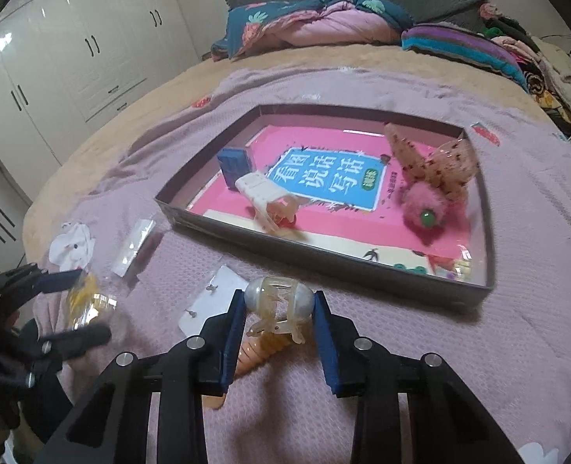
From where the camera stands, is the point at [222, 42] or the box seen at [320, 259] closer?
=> box seen at [320, 259]
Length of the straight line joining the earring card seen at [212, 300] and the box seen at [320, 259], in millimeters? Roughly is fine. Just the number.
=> 89
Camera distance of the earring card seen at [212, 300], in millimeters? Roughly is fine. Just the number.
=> 176
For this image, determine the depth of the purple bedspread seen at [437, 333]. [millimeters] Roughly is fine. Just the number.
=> 128
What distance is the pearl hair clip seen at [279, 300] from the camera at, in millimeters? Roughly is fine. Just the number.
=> 129
